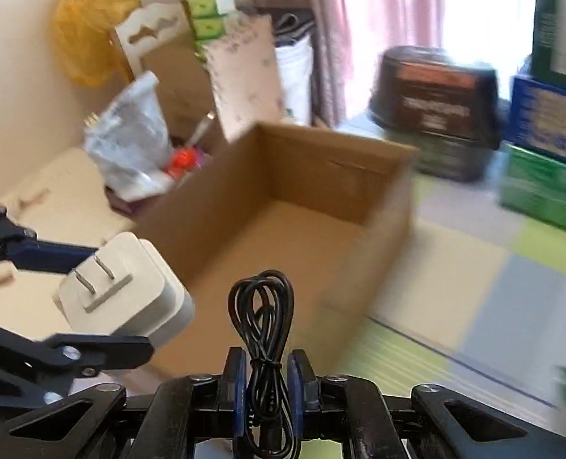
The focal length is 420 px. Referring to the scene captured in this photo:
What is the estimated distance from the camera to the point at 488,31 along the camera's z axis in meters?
1.347

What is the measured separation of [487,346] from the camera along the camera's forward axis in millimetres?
375

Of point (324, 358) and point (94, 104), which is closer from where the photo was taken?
point (324, 358)

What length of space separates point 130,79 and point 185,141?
329mm

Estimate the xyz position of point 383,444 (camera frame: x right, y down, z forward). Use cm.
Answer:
(1.7, 3.6, 6.4)

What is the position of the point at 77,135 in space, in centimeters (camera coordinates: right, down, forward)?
(-83.7, -40.0, 156.9)

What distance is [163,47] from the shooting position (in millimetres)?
1255

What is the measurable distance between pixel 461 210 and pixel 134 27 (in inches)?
49.29

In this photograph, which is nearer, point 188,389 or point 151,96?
point 188,389

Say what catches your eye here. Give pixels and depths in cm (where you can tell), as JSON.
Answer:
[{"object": "counter", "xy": [550, 313], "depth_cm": 38.7}, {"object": "coiled black cable", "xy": [260, 313]}]

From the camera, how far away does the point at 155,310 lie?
16.6cm

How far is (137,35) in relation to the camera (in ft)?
4.252

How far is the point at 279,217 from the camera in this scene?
0.566 meters

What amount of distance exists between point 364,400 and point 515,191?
1.658 ft

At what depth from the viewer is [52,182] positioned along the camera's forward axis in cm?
137.0

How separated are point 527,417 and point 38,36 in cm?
173.6

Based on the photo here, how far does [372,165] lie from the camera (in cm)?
46.5

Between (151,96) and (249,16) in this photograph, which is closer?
(151,96)
